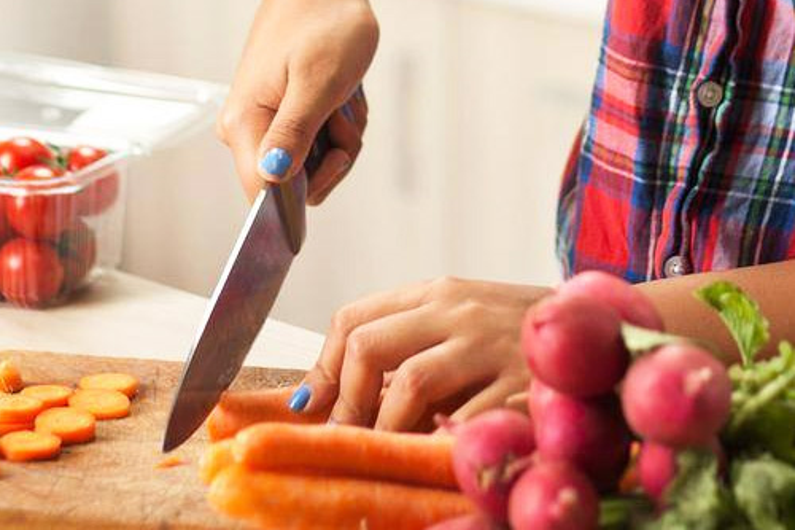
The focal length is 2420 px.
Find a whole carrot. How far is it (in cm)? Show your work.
Position in the image: (349, 452)
Edge pixels: (234, 443), (452, 462)
Apparent size = √((452 - 234)² + (462 - 443)²) = 219 px
Actual size ≈ 11.9 cm
Distance from the camera = focal length · actual size / apparent size = 2420 · 11.9 / 219 = 131.5 cm
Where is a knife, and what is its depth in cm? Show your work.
Position in the image: (245, 296)
Edge pixels: (169, 449), (360, 86)
Apparent size = √((360 - 169)² + (449 - 86)²) = 410 px
Actual size ≈ 25.4 cm
Distance from the camera = focal length · actual size / apparent size = 2420 · 25.4 / 410 = 149.9 cm
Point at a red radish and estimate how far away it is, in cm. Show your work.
Position in the image: (678, 395)
Edge pixels: (622, 395), (729, 395)
Apparent size = 729 - 622 = 107 px
Actual size ≈ 4.9 cm
Distance from the camera = focal length · actual size / apparent size = 2420 · 4.9 / 107 = 110.8 cm
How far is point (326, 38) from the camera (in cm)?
161.6
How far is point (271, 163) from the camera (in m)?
1.525
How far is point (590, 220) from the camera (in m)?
1.757
